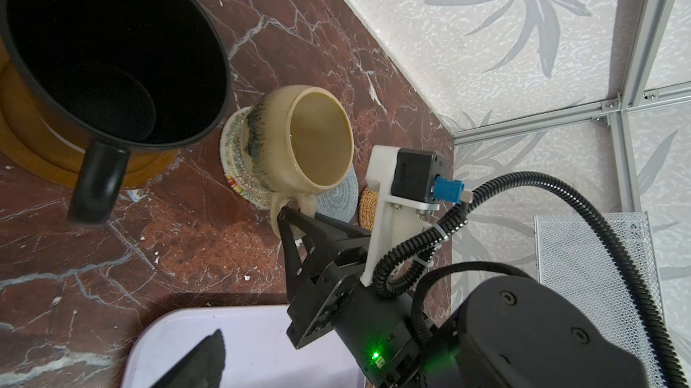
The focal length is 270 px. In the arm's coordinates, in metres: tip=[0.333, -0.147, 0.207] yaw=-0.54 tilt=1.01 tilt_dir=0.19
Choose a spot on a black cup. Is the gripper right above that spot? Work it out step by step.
Black cup: pixel (116, 48)
Going straight down, the gripper lands at: (153, 287)
Gap right in the image ≈ -0.044 m
Gap up in the image ≈ 0.157 m
Image right, in the arm's axes = (cos(yaw), sin(yaw)) = (cos(-0.54), sin(-0.54)) = (0.858, -0.514)
Image up, in the arm's axes = (-sin(yaw), cos(yaw)) = (0.514, 0.858)
Move = gap right × image right + gap up × image up = -0.044 × (0.858, -0.514) + 0.157 × (0.514, 0.858) = (0.043, 0.157) m
Target = tip + move = (0.333, -0.147) + (0.043, 0.157) = (0.376, 0.010) m
Length of the move = √(0.043² + 0.157²) = 0.163 m
Lined up (within 0.02 m)? 0.163 ≥ 0.02, so no
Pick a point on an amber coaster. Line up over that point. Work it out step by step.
Amber coaster: pixel (49, 166)
Going straight down, the gripper lands at: (153, 287)
Gap right in the image ≈ -0.066 m
Gap up in the image ≈ 0.081 m
Image right, in the arm's axes = (cos(yaw), sin(yaw)) = (cos(-0.54), sin(-0.54)) = (0.858, -0.514)
Image up, in the arm's axes = (-sin(yaw), cos(yaw)) = (0.514, 0.858)
Move = gap right × image right + gap up × image up = -0.066 × (0.858, -0.514) + 0.081 × (0.514, 0.858) = (-0.015, 0.103) m
Target = tip + move = (0.333, -0.147) + (-0.015, 0.103) = (0.318, -0.044) m
Length of the move = √((-0.015)² + 0.103²) = 0.104 m
Lined up before moving (within 0.02 m)? 0.104 ≥ 0.02, so no
